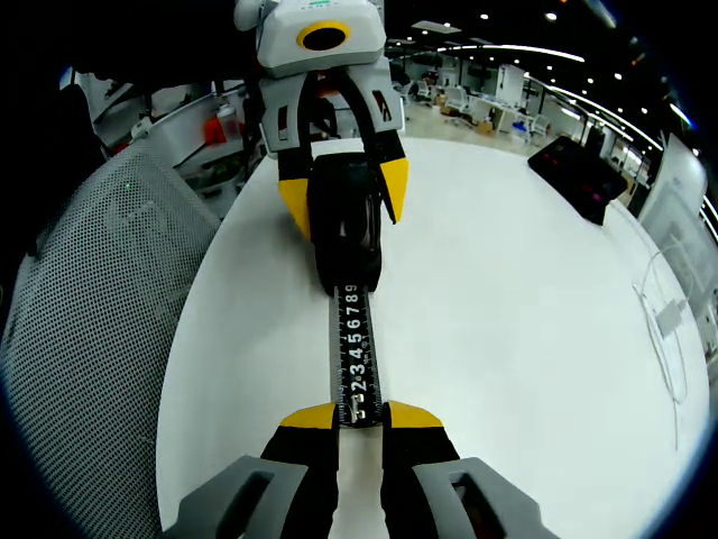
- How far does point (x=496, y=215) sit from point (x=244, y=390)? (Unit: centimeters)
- Straight line: 29.3 centimetres.
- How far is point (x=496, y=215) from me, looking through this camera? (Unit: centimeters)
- The depth is 23.4 centimetres.
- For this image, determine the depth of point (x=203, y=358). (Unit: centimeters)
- The camera is 14.1 centimetres from point (x=203, y=358).
